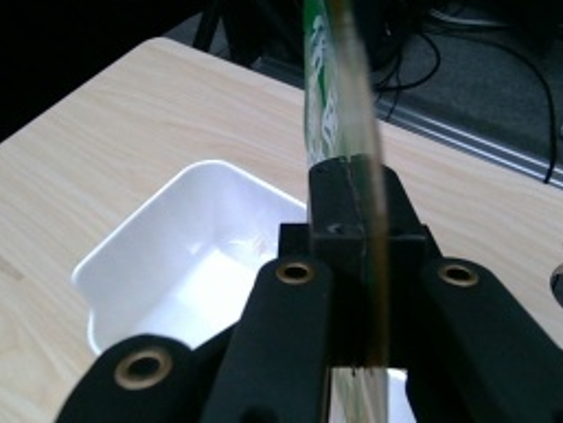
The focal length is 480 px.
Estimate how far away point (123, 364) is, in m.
0.057
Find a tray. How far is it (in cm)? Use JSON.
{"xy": [165, 259], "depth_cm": 35.3}
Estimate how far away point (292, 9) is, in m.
1.421
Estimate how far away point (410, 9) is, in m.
1.522
